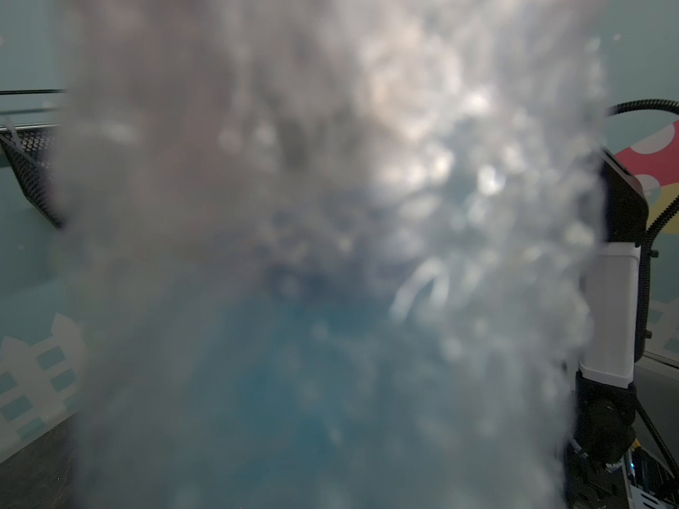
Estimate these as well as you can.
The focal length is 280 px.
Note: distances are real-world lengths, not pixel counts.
pixel (40,124)–pixel (50,348) distance ... 0.337 m
pixel (54,323) to pixel (13,144) straight line ... 0.278 m
line length pixel (65,352) to pixel (32,287) ... 0.126 m
pixel (40,124) z-depth ... 0.393 m
pixel (54,323) depth from viewpoint ... 0.479 m
farthest of pixel (65,352) and pixel (14,272) ... pixel (65,352)
distance camera to pixel (13,144) ... 0.351 m
